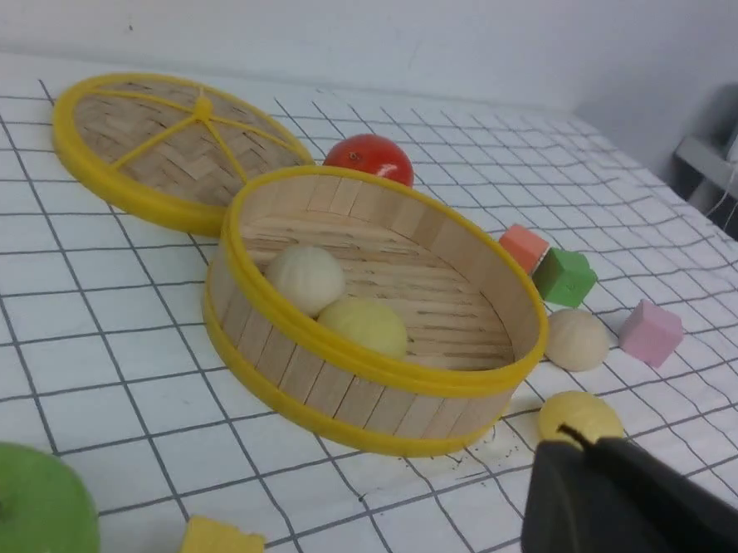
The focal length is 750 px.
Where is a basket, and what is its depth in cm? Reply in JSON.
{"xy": [413, 405], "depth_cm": 40.6}
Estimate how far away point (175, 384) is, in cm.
41.9
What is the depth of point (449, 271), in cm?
55.4
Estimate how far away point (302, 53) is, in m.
0.78
